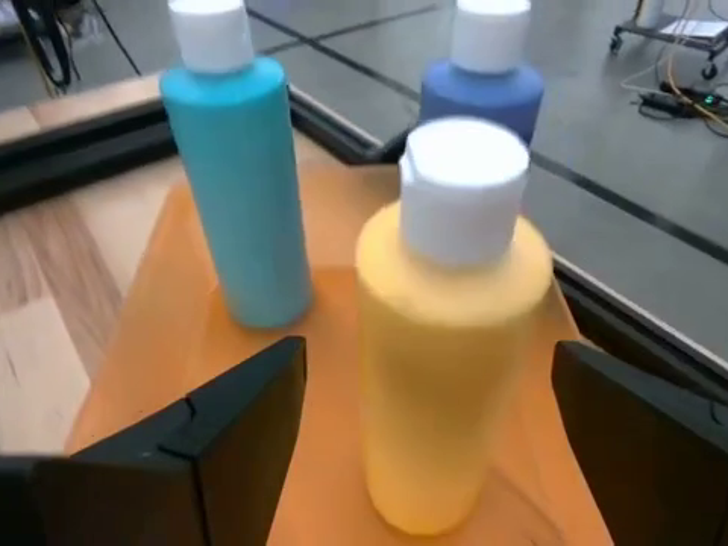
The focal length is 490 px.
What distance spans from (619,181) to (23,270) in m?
2.013

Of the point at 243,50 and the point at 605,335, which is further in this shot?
the point at 605,335

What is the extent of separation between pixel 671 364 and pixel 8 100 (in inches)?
112.50

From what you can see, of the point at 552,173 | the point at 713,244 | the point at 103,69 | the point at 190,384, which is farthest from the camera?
the point at 103,69

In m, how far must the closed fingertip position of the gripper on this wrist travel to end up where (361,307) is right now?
0.030

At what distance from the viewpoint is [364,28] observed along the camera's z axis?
3206mm

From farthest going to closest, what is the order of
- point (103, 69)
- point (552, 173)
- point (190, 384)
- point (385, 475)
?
point (103, 69) → point (552, 173) → point (190, 384) → point (385, 475)

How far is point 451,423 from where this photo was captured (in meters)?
0.142

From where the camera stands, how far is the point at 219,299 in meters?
0.301

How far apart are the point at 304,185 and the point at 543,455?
18.9 centimetres

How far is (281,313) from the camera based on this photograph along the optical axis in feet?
0.912

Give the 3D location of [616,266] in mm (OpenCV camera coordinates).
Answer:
(810, -22, 1542)

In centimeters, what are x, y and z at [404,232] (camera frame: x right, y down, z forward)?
(1.0, -1.0, 11.8)

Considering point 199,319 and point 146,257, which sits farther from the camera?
point 199,319

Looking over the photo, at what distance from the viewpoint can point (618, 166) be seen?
1.967 metres

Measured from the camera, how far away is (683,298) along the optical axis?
1.435m

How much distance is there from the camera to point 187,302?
267mm

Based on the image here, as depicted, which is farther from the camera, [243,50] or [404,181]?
[243,50]

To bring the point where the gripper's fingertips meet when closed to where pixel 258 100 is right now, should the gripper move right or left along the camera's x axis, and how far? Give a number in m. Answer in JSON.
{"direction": "left", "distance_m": 0.056}

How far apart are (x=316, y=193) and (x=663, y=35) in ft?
10.257

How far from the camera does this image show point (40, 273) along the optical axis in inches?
12.85

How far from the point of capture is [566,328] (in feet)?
0.644

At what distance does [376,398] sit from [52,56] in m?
1.381

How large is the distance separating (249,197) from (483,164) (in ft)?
0.461

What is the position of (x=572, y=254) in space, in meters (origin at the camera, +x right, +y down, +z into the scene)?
(0.686, -0.062, 1.589)

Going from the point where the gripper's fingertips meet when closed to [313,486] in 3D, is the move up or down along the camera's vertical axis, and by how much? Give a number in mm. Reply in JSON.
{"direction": "down", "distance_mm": 76}

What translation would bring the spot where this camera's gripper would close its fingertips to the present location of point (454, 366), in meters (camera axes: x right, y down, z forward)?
(0.007, 0.004, 0.013)
